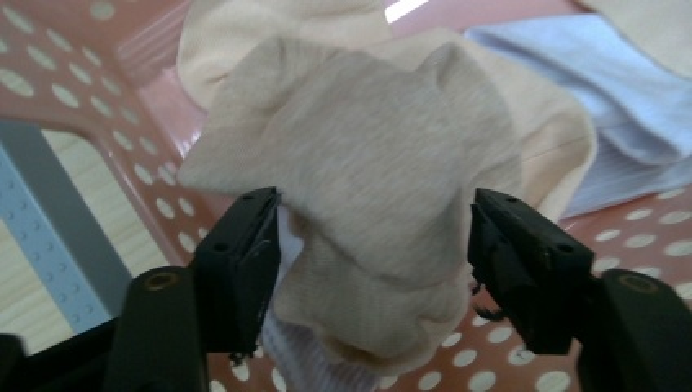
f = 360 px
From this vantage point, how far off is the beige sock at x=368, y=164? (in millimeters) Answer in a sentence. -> The beige sock at x=368, y=164 lies at roughly 98 millimeters from the camera.
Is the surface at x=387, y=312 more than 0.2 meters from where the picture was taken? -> no
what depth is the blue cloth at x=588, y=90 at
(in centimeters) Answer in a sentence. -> The camera sees the blue cloth at x=588, y=90 at a depth of 13.4 centimeters.
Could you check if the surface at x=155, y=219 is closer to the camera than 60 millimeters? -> no
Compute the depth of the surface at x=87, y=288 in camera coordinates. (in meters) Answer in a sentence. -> The camera is separated from the surface at x=87, y=288 by 0.084 meters.
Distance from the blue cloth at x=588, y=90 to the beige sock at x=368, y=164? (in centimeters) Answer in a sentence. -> In the real scene, the beige sock at x=368, y=164 and the blue cloth at x=588, y=90 are separated by 9.9 centimeters, point to point.
